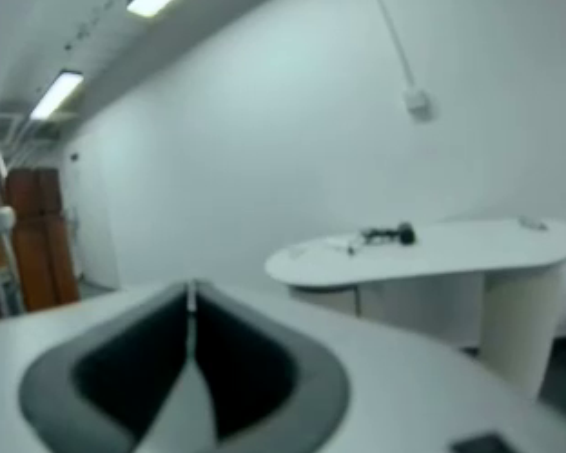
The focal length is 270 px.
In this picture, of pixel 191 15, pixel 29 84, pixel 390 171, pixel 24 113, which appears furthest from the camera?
pixel 24 113

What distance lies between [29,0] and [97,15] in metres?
0.673

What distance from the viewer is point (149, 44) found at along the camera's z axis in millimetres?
1788

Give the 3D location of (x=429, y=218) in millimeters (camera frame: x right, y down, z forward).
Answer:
(693, -15, 1336)

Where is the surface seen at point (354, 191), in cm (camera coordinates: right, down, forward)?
(37.0, -17.1, 145.7)

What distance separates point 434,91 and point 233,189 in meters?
1.260

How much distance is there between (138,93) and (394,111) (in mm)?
2047

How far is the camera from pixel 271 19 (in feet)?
4.416

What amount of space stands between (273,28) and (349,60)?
512 mm

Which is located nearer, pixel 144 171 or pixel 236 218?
pixel 236 218

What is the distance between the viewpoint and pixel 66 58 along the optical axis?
164.9cm

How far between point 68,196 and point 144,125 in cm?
220.9

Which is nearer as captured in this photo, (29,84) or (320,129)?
(320,129)

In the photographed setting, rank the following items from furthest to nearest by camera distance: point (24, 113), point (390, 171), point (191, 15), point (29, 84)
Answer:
point (24, 113)
point (29, 84)
point (191, 15)
point (390, 171)

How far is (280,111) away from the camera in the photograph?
150.0cm

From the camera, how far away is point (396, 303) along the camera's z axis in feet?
3.565

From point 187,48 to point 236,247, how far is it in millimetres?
1517

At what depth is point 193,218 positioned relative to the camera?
2.011m

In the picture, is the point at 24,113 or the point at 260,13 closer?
the point at 260,13

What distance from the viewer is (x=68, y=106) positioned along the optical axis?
2.564 meters

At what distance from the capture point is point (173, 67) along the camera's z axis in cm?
174.1

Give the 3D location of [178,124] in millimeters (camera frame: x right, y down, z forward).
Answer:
(-764, -764, 1853)

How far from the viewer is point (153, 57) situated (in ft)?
5.911
